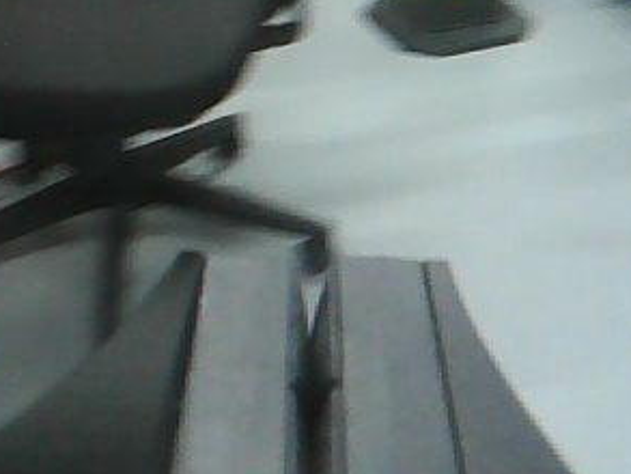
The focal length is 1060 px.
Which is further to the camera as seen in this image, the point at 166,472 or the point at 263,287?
the point at 263,287

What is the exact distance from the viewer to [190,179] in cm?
156.5

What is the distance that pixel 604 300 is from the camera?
1556 millimetres

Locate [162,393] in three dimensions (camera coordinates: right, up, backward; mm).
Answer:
(-13, -13, -96)

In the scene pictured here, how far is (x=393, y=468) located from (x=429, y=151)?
5.988 ft

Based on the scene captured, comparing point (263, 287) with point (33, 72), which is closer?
point (263, 287)

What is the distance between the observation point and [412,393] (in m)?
0.101

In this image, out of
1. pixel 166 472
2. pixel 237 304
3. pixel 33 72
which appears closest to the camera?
pixel 166 472

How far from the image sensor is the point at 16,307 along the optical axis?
5.045 ft

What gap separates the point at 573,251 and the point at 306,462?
63.25 inches

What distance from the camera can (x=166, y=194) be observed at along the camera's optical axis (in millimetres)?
1560

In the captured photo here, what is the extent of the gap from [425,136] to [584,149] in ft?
0.904

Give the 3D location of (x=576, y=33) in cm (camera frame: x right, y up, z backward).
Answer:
(56.1, 43.8, -232.4)

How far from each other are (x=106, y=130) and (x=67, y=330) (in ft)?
1.310

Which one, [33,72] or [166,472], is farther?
[33,72]

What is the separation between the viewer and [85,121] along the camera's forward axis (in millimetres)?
1181

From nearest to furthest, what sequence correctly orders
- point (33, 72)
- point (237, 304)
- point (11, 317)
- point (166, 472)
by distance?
1. point (166, 472)
2. point (237, 304)
3. point (33, 72)
4. point (11, 317)

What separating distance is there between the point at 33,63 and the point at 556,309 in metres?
0.792

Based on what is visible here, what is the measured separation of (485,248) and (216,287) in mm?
1568

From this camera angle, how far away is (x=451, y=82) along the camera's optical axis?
6.979ft

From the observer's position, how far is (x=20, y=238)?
1.674 m

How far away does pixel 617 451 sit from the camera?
132.1 cm

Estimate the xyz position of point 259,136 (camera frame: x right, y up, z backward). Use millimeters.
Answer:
(-100, 179, -1945)
